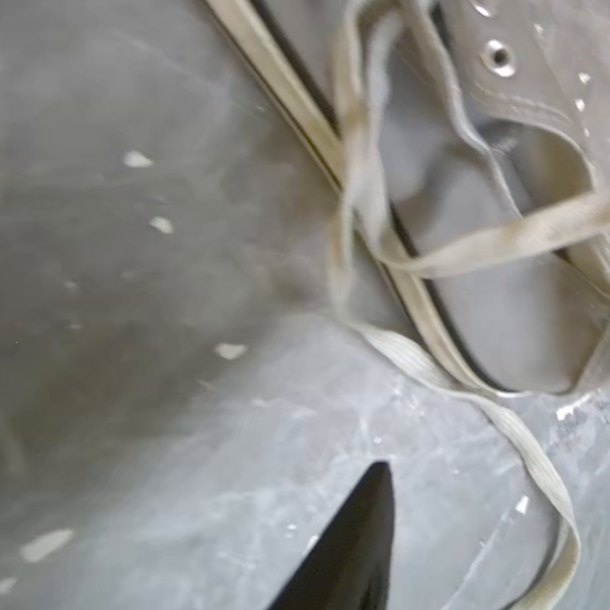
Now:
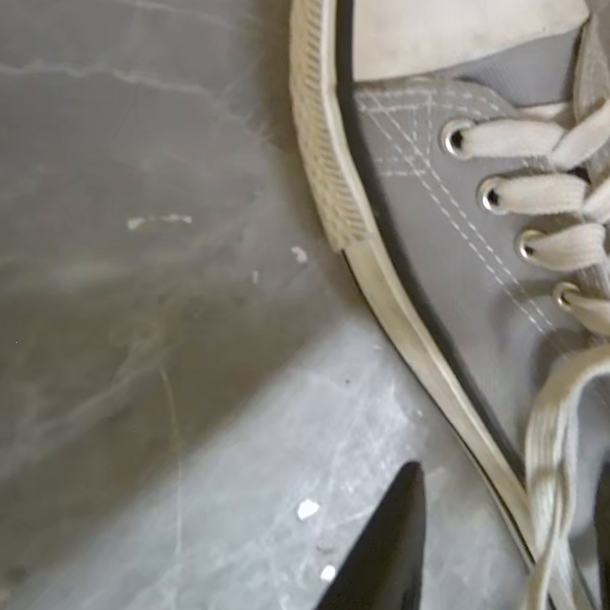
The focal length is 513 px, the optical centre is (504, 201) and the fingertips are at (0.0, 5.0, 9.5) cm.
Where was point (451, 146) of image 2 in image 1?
out of view
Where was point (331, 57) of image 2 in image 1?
out of view
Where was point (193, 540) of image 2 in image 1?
[16, 155]
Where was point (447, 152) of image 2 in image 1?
out of view
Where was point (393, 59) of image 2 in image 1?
out of view
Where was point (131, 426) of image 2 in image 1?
out of view
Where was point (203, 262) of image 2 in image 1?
out of view
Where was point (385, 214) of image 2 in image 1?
out of view
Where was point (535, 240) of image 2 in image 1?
out of view
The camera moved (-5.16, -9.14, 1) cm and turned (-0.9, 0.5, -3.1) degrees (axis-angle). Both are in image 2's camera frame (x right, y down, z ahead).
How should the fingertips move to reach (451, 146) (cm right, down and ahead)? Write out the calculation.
In image 1: out of view, so can't triangulate
Depth by eye ≈ 11.9 cm
Right of the camera = (x − centre x) × depth / focal length = (451 − 504) × 11.9 / 513 = -1.2 cm
Down from the camera = (y − centre y) × depth / focal length = (146 − 201) × 11.9 / 513 = -1.3 cm
Offset = (right, down, depth) − fingertips = (-1.2, -1.3, 11.9) − (0.0, 5.0, 9.5) = (-1.2, -6.3, 2.4) cm
Between the fingers? no
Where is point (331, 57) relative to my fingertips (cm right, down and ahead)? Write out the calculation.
In image 1: out of view, so can't triangulate
Depth by eye ≈ 11.1 cm
Right of the camera ≈ -3.7 cm
Down from the camera ≈ -2.9 cm
Offset = (right, down, depth) − fingertips = (-3.7, -2.9, 11.1) − (0.0, 5.0, 9.5) = (-3.7, -7.9, 1.6) cm
Between the fingers? no
